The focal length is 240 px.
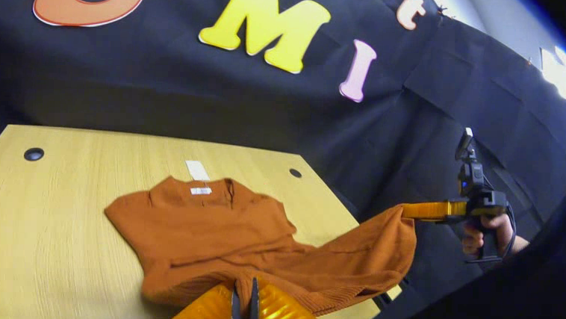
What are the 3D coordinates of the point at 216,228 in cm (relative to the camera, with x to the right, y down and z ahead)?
(-13.3, 15.8, 44.7)

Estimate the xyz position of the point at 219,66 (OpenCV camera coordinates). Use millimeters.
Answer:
(-160, -288, 581)

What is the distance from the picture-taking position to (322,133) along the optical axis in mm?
998

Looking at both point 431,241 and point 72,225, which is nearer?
point 72,225

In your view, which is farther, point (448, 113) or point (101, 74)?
point (448, 113)

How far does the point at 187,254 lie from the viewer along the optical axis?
1.181ft

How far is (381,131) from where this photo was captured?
116.0 centimetres

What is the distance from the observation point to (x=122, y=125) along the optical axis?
1.803 feet

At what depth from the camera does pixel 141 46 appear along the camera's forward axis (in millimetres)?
434

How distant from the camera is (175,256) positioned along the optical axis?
34.3cm

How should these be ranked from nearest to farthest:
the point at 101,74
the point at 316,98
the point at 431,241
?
the point at 101,74 → the point at 316,98 → the point at 431,241

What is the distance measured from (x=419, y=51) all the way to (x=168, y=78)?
112.1 centimetres

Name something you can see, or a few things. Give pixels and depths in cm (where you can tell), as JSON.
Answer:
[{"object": "white tag", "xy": [197, 169], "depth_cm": 61.1}, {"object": "wooden table", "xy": [28, 246]}, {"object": "rust-orange ribbed garment", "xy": [207, 234], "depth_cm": 42.5}]

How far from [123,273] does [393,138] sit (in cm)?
124.4

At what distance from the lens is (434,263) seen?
1080 millimetres

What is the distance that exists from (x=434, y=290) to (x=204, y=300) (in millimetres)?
1483

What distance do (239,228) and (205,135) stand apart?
38.6 cm

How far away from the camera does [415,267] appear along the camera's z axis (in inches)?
45.57
